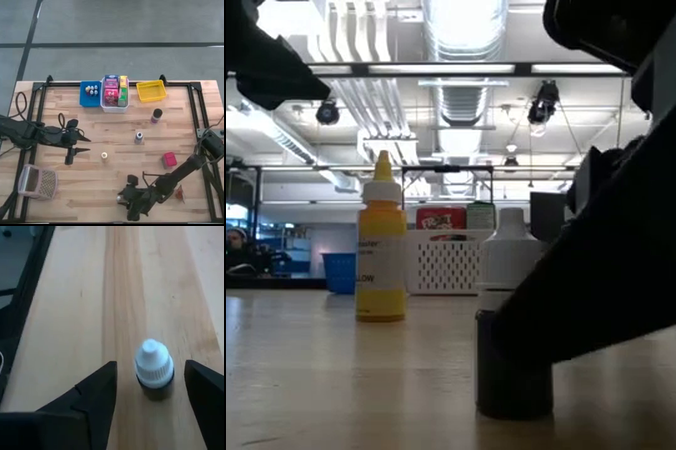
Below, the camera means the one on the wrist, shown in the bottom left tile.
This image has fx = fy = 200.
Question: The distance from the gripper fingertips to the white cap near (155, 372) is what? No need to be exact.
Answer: 1 inch

